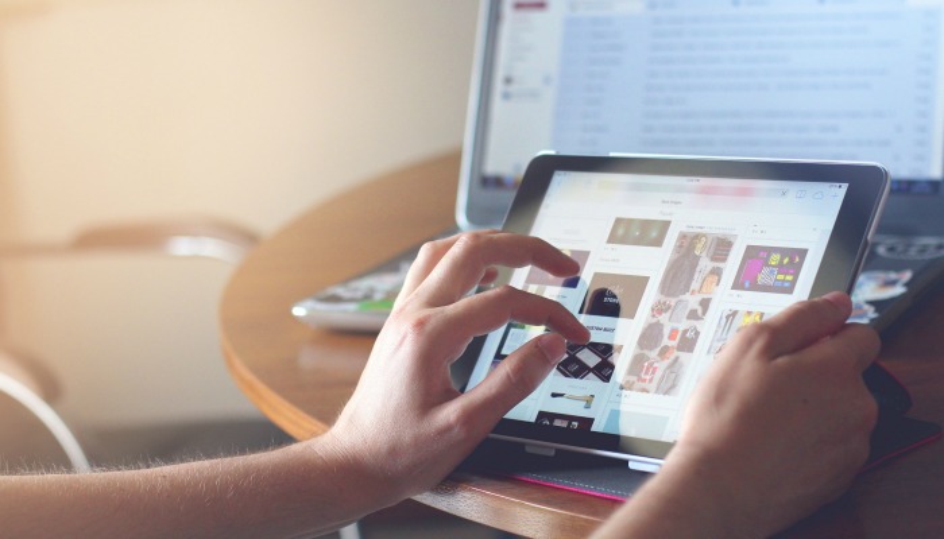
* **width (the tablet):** 13.7 cm
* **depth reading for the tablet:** 97.0 cm
